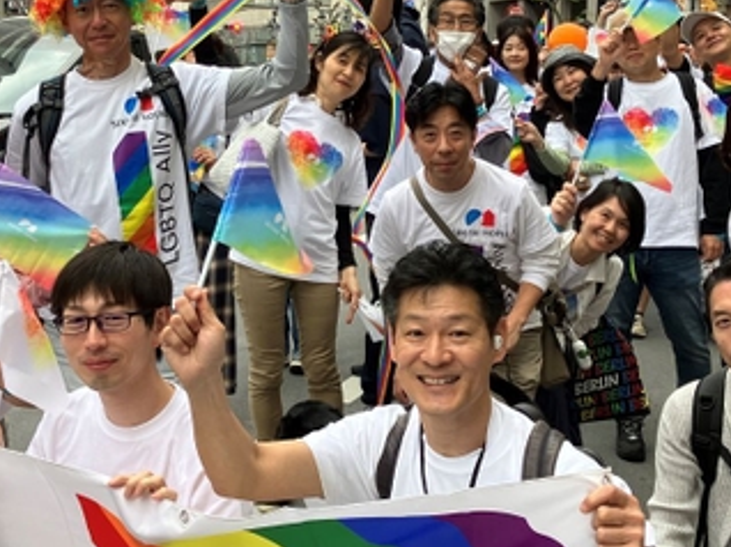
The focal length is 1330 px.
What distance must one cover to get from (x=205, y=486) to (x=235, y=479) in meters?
0.20

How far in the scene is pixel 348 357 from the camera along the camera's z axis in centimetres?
807

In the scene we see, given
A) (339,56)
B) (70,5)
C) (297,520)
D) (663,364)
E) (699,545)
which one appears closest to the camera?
(297,520)

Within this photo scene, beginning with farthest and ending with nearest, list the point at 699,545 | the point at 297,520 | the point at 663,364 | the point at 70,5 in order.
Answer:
the point at 663,364 > the point at 70,5 > the point at 699,545 > the point at 297,520

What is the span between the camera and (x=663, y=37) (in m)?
6.16

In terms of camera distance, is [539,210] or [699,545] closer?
[699,545]

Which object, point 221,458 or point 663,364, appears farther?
point 663,364

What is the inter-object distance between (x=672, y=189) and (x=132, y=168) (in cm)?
259

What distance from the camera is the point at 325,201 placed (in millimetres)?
5632

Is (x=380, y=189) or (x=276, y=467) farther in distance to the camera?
(x=380, y=189)

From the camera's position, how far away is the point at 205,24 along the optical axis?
4365 mm

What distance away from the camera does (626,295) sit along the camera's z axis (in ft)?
20.4

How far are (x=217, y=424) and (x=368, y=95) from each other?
3.27 meters

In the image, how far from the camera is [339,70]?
216 inches

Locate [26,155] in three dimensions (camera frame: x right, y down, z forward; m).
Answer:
(-1.12, -0.39, 4.35)

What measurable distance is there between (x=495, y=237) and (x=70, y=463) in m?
2.12

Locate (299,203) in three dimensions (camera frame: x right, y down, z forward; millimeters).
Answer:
(-273, -293, 5535)

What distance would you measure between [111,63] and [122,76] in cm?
6

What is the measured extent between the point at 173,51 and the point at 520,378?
5.48ft

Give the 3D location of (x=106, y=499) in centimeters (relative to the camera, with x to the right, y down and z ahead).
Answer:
(-54, 47, 280)

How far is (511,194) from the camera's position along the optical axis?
15.9 feet

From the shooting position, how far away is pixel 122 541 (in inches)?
110

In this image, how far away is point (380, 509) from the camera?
2.65 meters
